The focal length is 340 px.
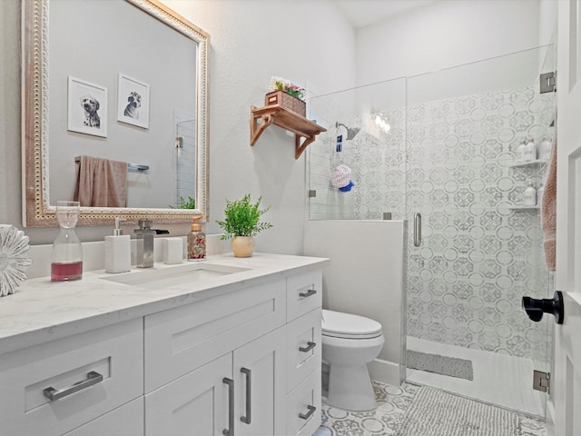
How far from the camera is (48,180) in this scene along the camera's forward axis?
1.11 meters

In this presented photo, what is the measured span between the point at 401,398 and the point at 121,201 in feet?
6.08

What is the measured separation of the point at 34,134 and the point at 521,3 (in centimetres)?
342

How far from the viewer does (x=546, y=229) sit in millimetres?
863

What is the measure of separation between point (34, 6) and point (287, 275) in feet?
4.00

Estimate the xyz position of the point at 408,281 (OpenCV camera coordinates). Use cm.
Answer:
(87, 46, 250)

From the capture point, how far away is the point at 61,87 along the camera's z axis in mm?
1146

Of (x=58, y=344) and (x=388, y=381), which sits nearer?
(x=58, y=344)

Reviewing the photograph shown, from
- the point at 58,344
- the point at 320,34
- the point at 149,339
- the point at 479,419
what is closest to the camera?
the point at 58,344

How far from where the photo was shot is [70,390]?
2.12 ft

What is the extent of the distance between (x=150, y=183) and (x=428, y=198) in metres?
1.81

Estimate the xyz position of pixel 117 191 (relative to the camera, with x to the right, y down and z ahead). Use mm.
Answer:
(-673, -104, 1331)

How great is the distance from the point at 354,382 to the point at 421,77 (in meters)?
2.09

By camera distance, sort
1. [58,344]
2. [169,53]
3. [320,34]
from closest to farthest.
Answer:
1. [58,344]
2. [169,53]
3. [320,34]

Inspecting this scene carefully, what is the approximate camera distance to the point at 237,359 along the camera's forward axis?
1.08 m

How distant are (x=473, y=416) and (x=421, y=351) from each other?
0.59 meters

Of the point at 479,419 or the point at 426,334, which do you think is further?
the point at 426,334

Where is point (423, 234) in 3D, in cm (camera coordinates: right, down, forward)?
(94, 12, 241)

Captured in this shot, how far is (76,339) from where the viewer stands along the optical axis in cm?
67

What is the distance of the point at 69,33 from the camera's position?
1.17m

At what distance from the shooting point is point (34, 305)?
0.75m

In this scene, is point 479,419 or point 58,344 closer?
point 58,344

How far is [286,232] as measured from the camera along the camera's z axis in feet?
7.69
